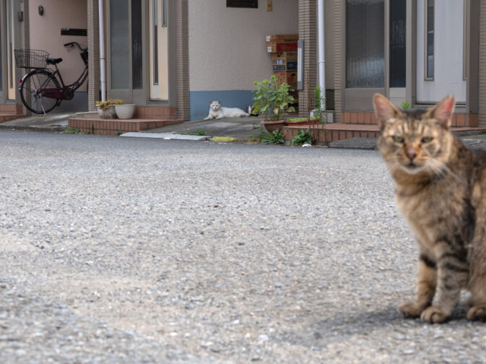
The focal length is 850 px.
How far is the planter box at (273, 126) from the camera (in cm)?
1343.0
